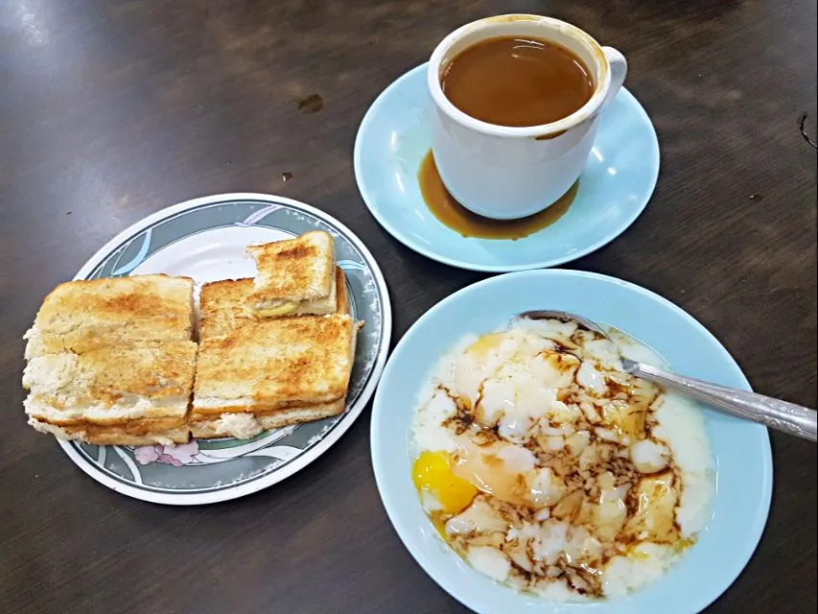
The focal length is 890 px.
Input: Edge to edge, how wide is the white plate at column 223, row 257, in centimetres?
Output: About 15.8 centimeters
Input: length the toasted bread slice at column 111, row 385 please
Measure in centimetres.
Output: About 7.6 centimeters
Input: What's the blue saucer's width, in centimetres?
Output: About 15.2 centimeters
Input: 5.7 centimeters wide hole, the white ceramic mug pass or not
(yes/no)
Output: No
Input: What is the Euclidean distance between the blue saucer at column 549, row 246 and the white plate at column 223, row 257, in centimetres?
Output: About 17.0 centimeters
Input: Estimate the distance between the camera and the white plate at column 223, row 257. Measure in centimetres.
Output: About 47.0 centimeters
